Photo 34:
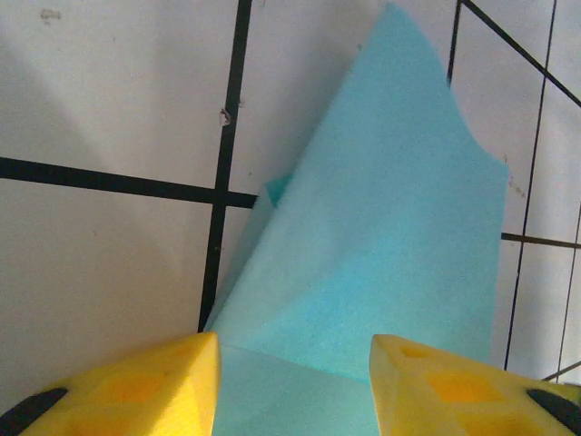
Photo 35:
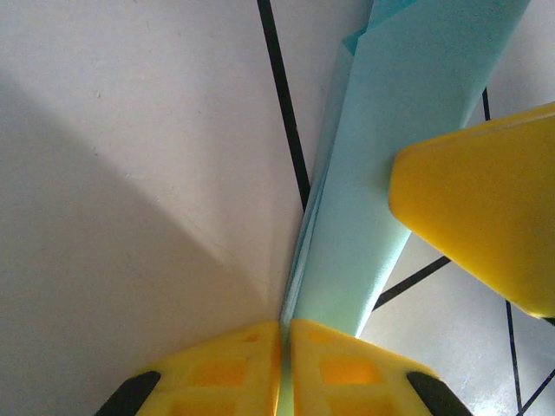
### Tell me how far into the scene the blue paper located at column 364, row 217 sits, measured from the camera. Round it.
Seen from the camera, the blue paper located at column 364, row 217 lies at a depth of 9 centimetres.

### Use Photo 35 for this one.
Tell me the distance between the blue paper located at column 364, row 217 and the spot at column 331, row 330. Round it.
The straight-line distance between the blue paper located at column 364, row 217 and the spot at column 331, row 330 is 3 centimetres.

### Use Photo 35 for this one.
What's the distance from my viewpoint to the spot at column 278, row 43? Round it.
The z-distance from the camera to the spot at column 278, row 43 is 9 centimetres.

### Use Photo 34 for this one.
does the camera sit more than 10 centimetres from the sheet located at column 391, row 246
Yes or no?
yes

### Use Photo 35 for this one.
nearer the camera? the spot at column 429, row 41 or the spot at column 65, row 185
Comparing the spot at column 429, row 41 with the spot at column 65, row 185, the nearer to the camera is the spot at column 65, row 185.

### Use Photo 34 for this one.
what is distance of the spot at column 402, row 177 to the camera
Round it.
Seen from the camera, the spot at column 402, row 177 lies at a depth of 14 centimetres.

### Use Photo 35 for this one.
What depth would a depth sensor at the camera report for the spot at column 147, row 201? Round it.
The picture puts the spot at column 147, row 201 at a depth of 8 centimetres.

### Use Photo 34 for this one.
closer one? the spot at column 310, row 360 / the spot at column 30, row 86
Of the spot at column 310, row 360 and the spot at column 30, row 86, the one in front from the camera's view is the spot at column 30, row 86.

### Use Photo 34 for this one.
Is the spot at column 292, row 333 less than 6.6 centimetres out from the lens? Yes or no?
no

